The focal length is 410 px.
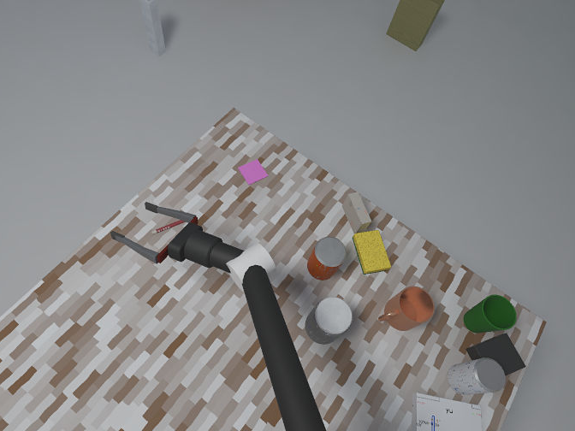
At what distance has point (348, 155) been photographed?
2.266 meters

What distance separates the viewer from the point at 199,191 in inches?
42.61

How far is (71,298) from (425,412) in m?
0.823

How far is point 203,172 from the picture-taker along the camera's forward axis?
1.109 m

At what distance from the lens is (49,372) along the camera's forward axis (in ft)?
2.784

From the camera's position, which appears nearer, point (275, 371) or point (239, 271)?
point (275, 371)

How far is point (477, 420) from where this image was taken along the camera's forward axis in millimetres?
896

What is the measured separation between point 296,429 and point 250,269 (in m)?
0.265

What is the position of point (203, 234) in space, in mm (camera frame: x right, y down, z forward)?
(-150, 34, 721)

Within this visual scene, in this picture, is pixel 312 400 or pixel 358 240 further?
pixel 358 240

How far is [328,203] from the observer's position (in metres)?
1.115

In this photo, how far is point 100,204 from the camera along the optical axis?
6.398 feet

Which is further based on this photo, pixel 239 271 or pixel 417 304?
pixel 417 304

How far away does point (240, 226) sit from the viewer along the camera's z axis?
105.3 cm

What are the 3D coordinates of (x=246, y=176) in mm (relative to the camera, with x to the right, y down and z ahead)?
(-112, -106, 1116)

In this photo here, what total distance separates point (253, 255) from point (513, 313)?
635mm

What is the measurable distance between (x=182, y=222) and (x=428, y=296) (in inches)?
24.20
